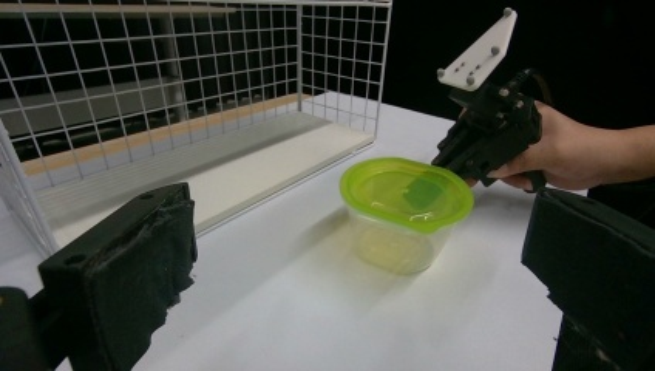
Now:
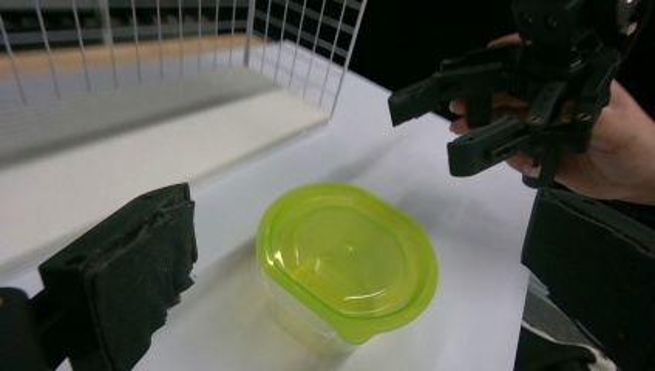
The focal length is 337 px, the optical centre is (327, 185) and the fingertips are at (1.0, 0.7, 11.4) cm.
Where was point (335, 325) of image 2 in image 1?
[410, 225]
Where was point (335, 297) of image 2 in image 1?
[404, 217]
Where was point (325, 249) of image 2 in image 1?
[388, 194]
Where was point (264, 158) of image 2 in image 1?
[324, 172]
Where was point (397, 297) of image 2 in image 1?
[445, 211]
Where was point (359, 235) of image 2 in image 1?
[409, 183]
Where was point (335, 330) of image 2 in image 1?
[410, 228]
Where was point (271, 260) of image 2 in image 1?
[354, 202]
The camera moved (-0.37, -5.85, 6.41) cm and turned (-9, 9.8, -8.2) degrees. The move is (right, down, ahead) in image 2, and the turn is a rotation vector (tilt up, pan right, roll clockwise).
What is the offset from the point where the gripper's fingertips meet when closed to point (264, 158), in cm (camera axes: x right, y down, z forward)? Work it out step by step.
In image 1: (324, 172)
Lens distortion: small
Without the rotation = (324, 172) rotated by (9, -9.8, 8.2) degrees = (271, 113)
Parallax in y = 113 - 158 = -45 px
Pixels from centre = 113 - 185 = -72 px
Depth = (focal length * move down - pixels from centre * move ahead) / parallax = (337 * (-5.85) - (-72) * 6.41) / (-45) = (-1971.45 - (-461.52)) / (-45) = -1509.93 / (-45) = 33.6 cm
Right of the camera = (x - centre x) * depth / focal length = (264 - 327) * 33.6 / 337 = -6.3 cm
Down from the camera = (y - centre y) * depth / focal length = (158 - 185) * 33.6 / 337 = -2.7 cm
Offset = (right, down, depth) - fingertips = (-6.3, -2.7, 33.6) - (1.0, 0.7, 11.4) = (-7.3, -3.4, 22.2) cm
Between the fingers? no
